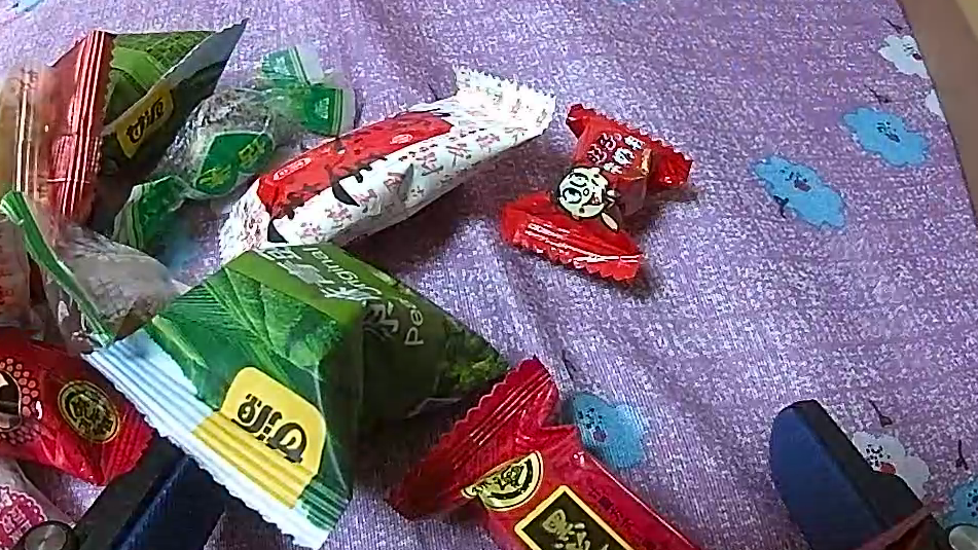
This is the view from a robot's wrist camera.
Query: Which should a helper touch first if told to work through the objects from left to right in this photo, the small red twist-wrapped candy at (595, 191) or the green foil pouch?
A) the green foil pouch
B) the small red twist-wrapped candy
Result: A
Query: Turning the picture a quarter turn clockwise, is the green foil pouch then above or below the small red twist-wrapped candy at (595, 191)?
A) above
B) below
Result: A
Query: Which of the green foil pouch or the white-and-red wrapper survives longer if the picture is cropped downward from its top?
A) the white-and-red wrapper
B) the green foil pouch
Result: B
Query: Trimming the picture strip by strip from its top, does the green foil pouch survive longer than the white-and-red wrapper?
A) no
B) yes
Result: B
